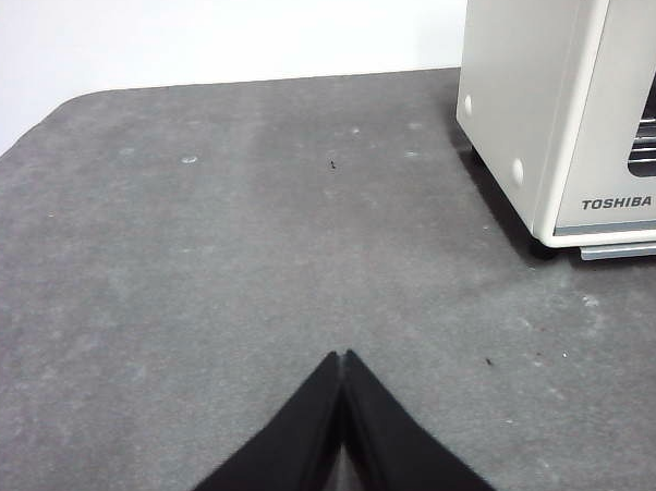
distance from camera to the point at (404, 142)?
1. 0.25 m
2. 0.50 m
2. 0.50 m

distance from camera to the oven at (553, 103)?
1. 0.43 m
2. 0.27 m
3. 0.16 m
2. 0.27 m

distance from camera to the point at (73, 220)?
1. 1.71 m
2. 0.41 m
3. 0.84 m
2. 0.41 m

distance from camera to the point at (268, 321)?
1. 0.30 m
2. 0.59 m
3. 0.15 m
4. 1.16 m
1. 0.30 m

